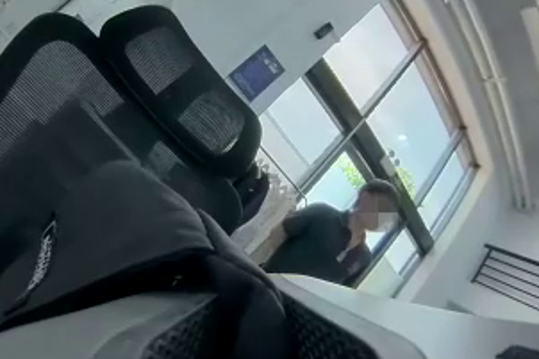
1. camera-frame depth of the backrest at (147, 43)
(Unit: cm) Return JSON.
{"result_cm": 44.7}
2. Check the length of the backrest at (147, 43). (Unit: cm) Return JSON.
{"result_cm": 35.7}
